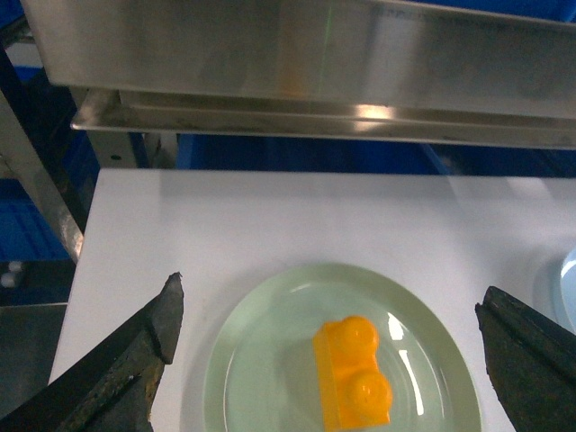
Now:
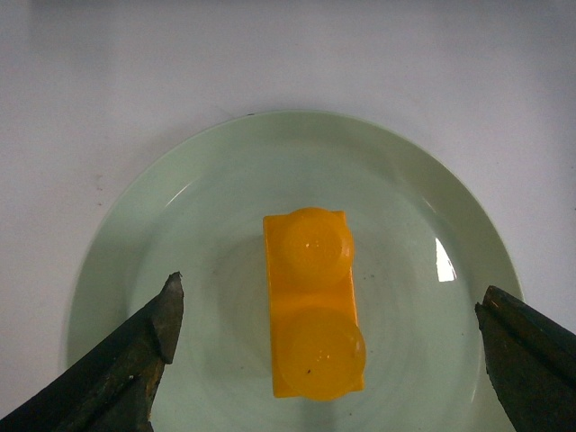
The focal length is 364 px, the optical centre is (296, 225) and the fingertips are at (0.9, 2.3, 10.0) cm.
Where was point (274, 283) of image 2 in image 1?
[334, 360]
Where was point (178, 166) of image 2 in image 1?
[259, 295]
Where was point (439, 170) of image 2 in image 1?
[412, 298]
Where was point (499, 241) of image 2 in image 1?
[451, 339]
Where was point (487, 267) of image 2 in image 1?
[448, 358]
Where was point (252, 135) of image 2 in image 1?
[302, 277]
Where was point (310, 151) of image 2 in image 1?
[335, 287]
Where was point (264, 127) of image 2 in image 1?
[310, 272]
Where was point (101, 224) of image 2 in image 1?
[209, 332]
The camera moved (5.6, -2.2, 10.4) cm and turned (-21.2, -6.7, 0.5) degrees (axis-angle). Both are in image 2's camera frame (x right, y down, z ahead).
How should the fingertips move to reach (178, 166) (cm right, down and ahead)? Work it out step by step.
In image 1: (259, 295)
Lens distortion: small
Corrected for the turn = (259, 295) rotated by (21.2, 6.7, -0.5) degrees = (302, 159)
Parallax in x = 302 − 178 = 124 px
Pixels from centre = 302 − 296 = 6 px
Depth = (focal length × move right − pixels from centre × move ahead) / parallax = (364 × 5.6 − 6 × 10.4) / 124 = (2038.4 − 62.4) / 124 = 1976 / 124 = 15.9 cm
Right of the camera = (x − centre x) × depth / focal length = (178 − 296) × 15.9 / 364 = -5.2 cm
Down from the camera = (y − centre y) × depth / focal length = (166 − 225) × 15.9 / 364 = -2.6 cm
Offset = (right, down, depth) − fingertips = (-5.2, -2.6, 15.9) − (0.9, 2.3, 10.0) = (-6.1, -4.9, 5.9) cm
Between the fingers? no
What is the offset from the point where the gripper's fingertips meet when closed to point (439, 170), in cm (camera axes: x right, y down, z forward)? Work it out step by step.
In image 1: (412, 298)
Lens distortion: small, but the point shifts too little to triangulate reliably
Estimated depth ≈ 15.9 cm
Right of the camera = (x − centre x) × depth / focal length = (439 − 296) × 15.9 / 364 = 6.2 cm
Down from the camera = (y − centre y) × depth / focal length = (170 − 225) × 15.9 / 364 = -2.4 cm
Offset = (right, down, depth) − fingertips = (6.2, -2.4, 15.9) − (0.9, 2.3, 10.0) = (5.3, -4.7, 5.9) cm
Between the fingers? no
